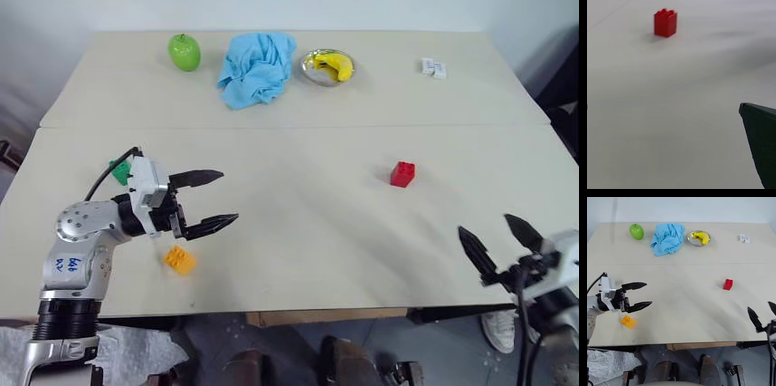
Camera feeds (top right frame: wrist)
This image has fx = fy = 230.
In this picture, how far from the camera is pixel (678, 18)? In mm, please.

499mm

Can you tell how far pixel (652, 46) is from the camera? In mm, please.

392mm

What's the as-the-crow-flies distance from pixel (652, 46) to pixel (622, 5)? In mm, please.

273mm

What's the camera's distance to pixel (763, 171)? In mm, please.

86mm

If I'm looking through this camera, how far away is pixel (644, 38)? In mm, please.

418mm

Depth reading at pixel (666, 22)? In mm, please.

412mm

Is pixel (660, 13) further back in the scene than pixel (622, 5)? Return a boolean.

false

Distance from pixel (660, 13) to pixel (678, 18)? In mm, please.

92mm

